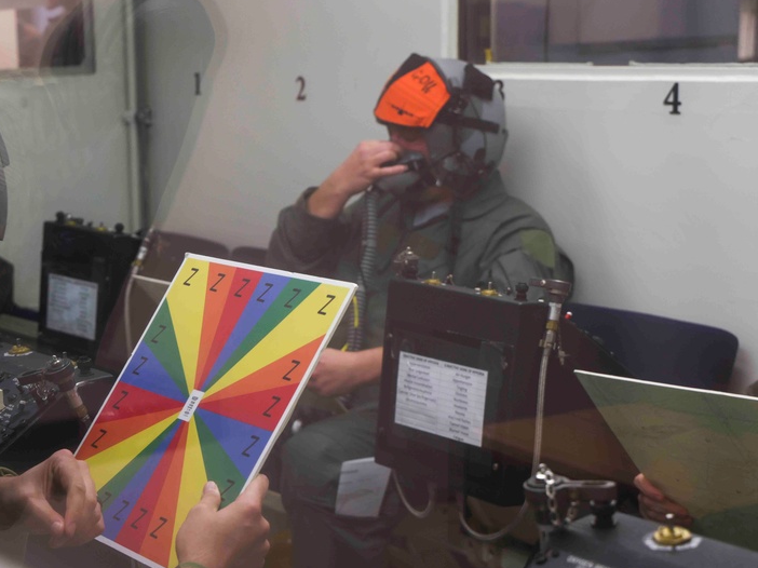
measured depth of the oxygen hose seen at 365,266: 2.66 m
depth of the surface at 664,298: 2.51 m
lens-to-surface at 274,110 distance: 3.27 m
the oxygen hose seen at 365,266 / the orange helmet cover seen at 414,97 distance: 0.38 m
the surface at 315,476 camera range: 2.44 m
